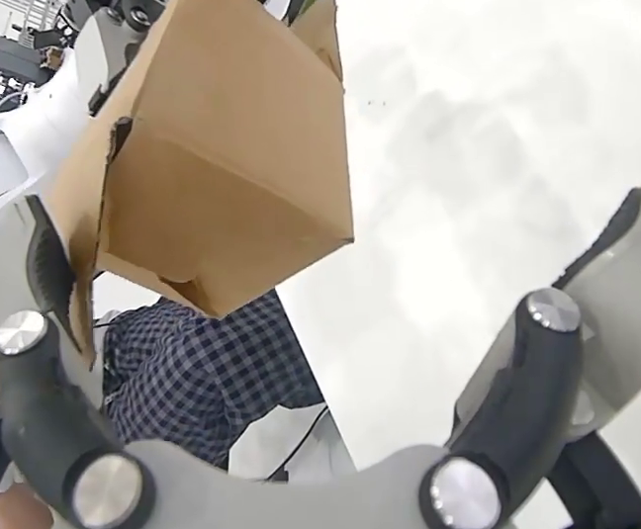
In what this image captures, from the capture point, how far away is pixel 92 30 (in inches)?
7.58

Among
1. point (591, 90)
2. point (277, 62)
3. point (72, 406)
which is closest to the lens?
point (72, 406)

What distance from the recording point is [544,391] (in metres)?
0.073

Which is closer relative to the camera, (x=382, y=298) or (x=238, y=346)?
(x=382, y=298)

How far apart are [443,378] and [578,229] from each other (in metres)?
0.153

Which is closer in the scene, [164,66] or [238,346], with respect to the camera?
[164,66]

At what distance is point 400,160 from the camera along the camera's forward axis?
0.441 m

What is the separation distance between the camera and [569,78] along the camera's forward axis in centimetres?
32.0

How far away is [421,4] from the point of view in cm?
43.5

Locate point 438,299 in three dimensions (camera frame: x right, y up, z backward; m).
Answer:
(0.095, -0.028, -0.395)

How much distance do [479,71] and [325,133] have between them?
27.1 centimetres

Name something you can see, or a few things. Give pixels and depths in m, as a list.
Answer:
- carton (229, 149): 0.135 m

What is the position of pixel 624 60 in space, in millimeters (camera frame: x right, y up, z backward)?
(205, 133, -291)

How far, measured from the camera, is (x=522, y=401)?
72mm

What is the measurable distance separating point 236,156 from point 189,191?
17 millimetres

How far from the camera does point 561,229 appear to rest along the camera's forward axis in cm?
32.2

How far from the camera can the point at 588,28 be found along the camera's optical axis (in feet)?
1.019

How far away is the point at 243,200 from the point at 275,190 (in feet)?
0.033
